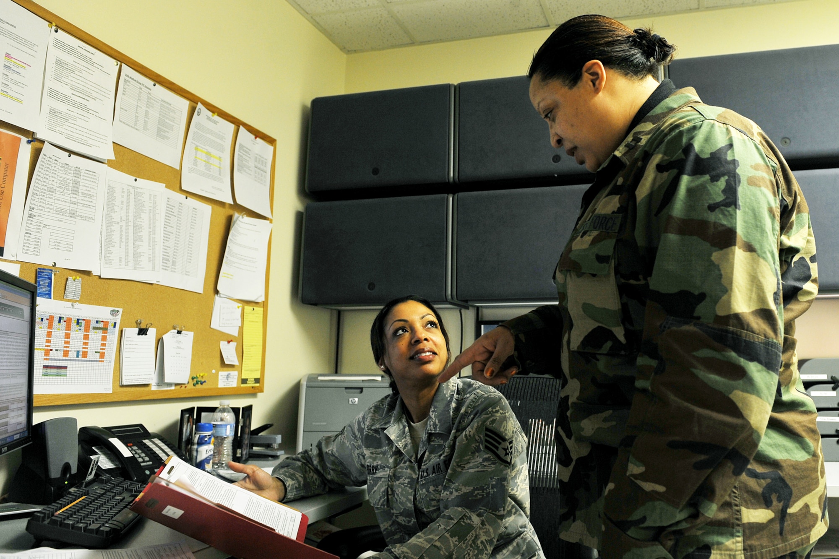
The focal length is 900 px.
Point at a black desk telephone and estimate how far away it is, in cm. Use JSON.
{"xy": [124, 451], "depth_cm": 205.7}
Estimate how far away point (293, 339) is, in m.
3.044
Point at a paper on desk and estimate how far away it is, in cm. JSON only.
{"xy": [231, 496], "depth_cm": 174.1}
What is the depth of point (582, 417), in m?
1.338
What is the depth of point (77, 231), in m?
2.121
